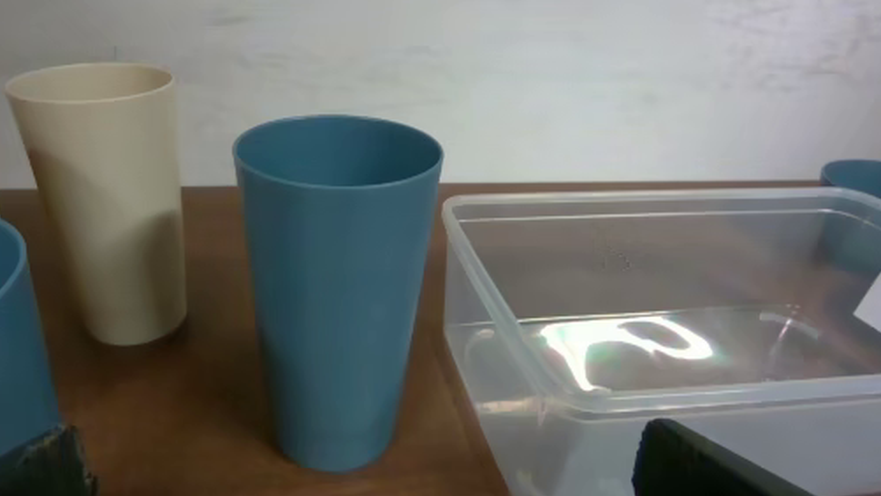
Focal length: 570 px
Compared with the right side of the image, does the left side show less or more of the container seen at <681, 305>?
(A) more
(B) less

B

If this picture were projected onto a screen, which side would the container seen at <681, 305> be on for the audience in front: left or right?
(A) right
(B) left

A

